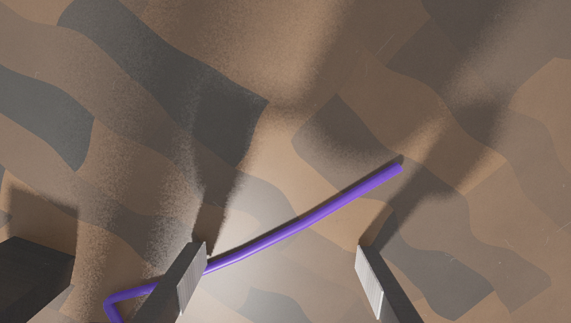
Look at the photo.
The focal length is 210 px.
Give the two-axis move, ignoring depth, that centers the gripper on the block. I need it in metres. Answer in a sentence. The lateral and vertical move bringing the gripper in line with the block is 0.145 meters to the left and 0.002 meters down.
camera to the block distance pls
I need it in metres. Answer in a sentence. As far as I can tell, the block is 0.121 meters from the camera.
